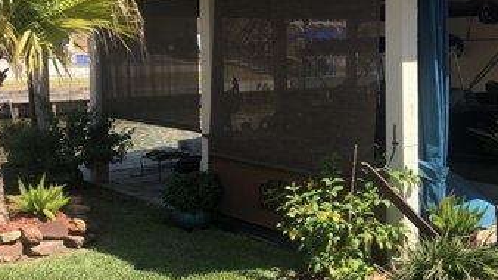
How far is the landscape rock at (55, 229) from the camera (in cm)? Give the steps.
Edge pixels: (39, 229), (68, 229)
Actual size ≈ 27.8 cm
Apparent size = 68 - 39 = 29 px
Focal length ≈ 690 px
Distance = focal length × actual size / apparent size = 690 × 27.8 / 29 = 661.4 cm
